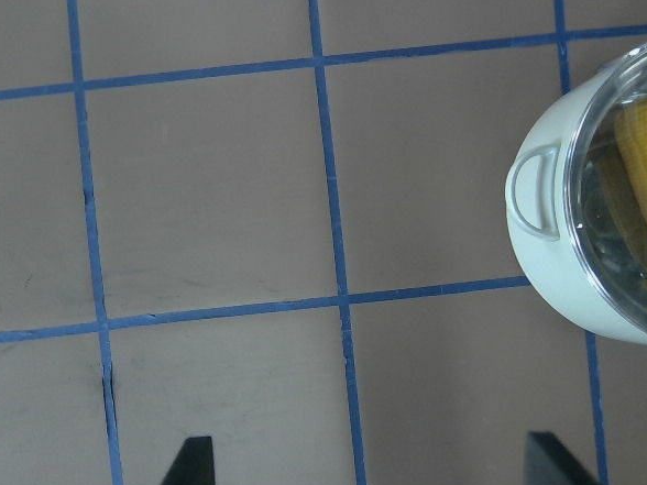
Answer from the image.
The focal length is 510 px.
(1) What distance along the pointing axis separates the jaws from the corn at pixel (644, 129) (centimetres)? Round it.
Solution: 27 cm in the pointing direction.
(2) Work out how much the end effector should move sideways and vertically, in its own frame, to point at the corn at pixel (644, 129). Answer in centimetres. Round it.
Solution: Move the gripper 25 cm right and 14 cm up.
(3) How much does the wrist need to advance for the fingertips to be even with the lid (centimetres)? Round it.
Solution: Roughly 29 cm.
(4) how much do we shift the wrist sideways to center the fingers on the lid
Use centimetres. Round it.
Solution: About 24 cm right, I think.
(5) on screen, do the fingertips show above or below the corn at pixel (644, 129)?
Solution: In the camera image, the fingertips are below the corn at pixel (644, 129).
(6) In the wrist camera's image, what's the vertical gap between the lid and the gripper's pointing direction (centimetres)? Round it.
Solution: It's 10 cm up.
